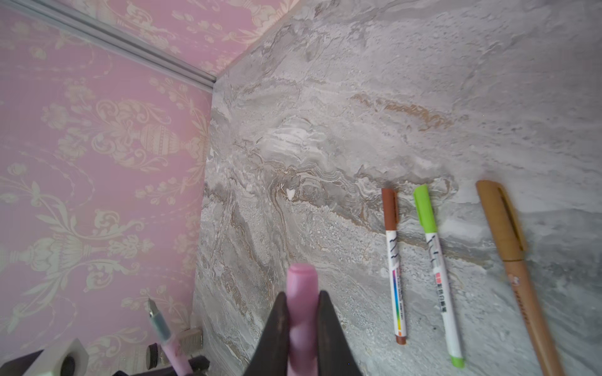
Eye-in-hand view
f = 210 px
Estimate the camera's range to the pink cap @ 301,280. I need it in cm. 8.0cm
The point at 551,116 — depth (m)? 0.155m
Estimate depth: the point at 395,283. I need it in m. 0.210m
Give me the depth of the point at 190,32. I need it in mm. 509mm
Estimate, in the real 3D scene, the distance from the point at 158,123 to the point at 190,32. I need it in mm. 246mm
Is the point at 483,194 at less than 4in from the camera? No
